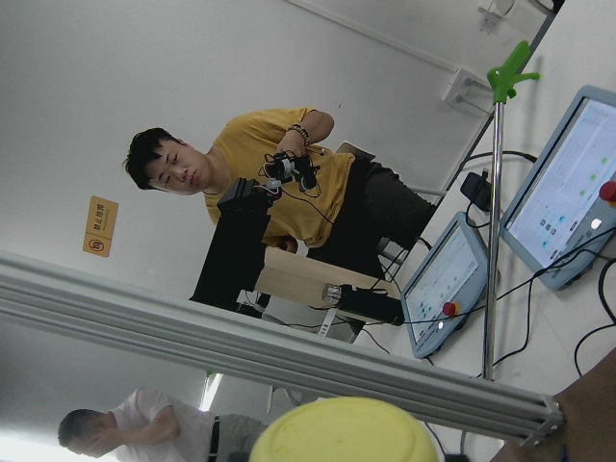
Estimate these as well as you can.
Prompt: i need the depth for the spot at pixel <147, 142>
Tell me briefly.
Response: I'd say 1.45 meters.

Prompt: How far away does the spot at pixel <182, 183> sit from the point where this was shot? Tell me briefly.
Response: Roughly 1.48 meters from the viewpoint.

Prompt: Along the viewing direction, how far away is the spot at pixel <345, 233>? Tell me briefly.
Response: Depth: 1.60 meters.

